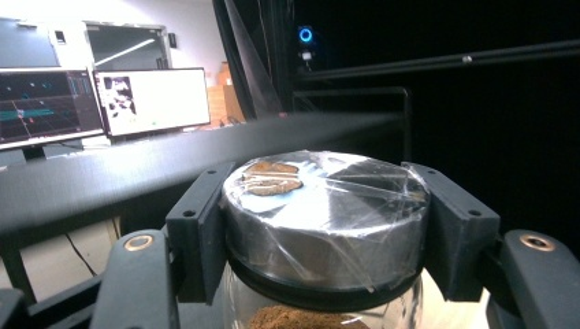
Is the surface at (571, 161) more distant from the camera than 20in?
yes
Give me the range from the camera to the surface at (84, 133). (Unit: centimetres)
150.8cm
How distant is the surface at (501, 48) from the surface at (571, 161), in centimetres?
42.9cm
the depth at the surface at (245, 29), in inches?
59.6in
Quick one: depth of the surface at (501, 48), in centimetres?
100.2cm
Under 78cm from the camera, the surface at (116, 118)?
no
